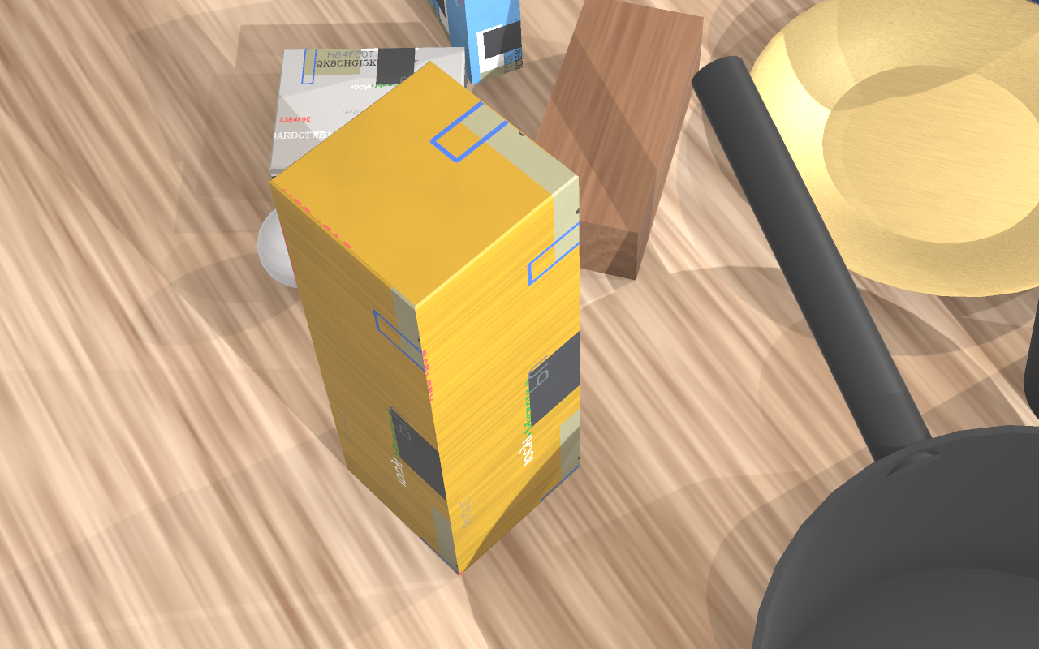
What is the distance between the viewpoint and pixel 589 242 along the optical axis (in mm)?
728

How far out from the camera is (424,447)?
58.4 cm

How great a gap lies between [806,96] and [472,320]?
0.319 m

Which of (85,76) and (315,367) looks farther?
(85,76)

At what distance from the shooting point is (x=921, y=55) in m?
0.800

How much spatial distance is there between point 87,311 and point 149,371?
4.6 cm

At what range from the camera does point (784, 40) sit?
2.591ft

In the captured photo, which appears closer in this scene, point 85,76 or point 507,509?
point 507,509

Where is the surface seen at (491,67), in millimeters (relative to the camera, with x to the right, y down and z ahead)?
(-14, -127, 802)

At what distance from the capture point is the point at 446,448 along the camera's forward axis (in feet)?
1.892

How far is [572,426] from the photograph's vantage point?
656mm

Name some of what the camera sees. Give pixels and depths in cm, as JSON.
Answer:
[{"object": "box", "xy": [442, 308], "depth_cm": 50.7}]

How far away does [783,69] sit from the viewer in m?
0.785

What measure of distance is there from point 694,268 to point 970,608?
197mm

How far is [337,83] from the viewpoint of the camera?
0.777 m

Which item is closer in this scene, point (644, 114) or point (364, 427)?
point (364, 427)

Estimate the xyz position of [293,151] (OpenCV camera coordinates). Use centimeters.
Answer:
(-10.6, -8.1, 75.6)

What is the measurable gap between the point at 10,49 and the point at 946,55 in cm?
47.4
